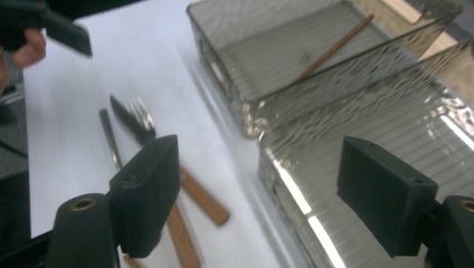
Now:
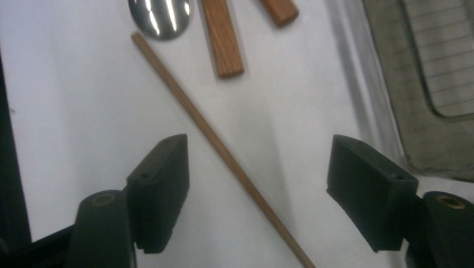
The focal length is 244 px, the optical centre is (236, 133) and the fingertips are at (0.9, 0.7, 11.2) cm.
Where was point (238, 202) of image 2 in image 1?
out of view
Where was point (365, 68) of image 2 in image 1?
[283, 239]
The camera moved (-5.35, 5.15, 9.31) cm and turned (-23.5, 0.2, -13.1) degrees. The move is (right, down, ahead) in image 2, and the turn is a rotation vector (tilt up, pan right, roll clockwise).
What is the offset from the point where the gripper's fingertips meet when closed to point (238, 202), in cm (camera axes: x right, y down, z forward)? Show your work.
In image 1: out of view, so can't triangulate
Depth by eye ≈ 15.2 cm
Right of the camera = (x - centre x) × depth / focal length = (238 - 236) × 15.2 / 244 = 0.1 cm
Down from the camera = (y - centre y) × depth / focal length = (202 - 133) × 15.2 / 244 = 4.3 cm
Offset = (right, down, depth) - fingertips = (0.1, 4.3, 15.2) - (0.9, 0.7, 11.2) = (-0.8, 3.6, 4.0) cm
Would the fingertips close on that exact spot? no
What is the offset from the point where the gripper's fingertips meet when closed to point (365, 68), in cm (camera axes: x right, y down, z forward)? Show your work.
In image 1: (283, 239)
Lens distortion: small
With the camera's turn undone = (283, 239) rotated by (23.5, -0.2, 13.1) degrees = (266, 141)
Parallax in x = 266 - 365 = -99 px
Pixels from centre = 266 - 236 = 30 px
Depth = (focal length × move right - pixels from centre × move ahead) / parallax = (244 × (-5.35) - 30 × 9.31) / (-99) = (-1305.4 - 279.3) / (-99) = -1584.7 / (-99) = 16.0 cm
Right of the camera = (x - centre x) × depth / focal length = (365 - 236) × 16.0 / 244 = 8.5 cm
Down from the camera = (y - centre y) × depth / focal length = (68 - 133) × 16.0 / 244 = -4.3 cm
Offset = (right, down, depth) - fingertips = (8.5, -4.3, 16.0) - (0.9, 0.7, 11.2) = (7.6, -5.0, 4.8) cm
Would the fingertips close on that exact spot? no
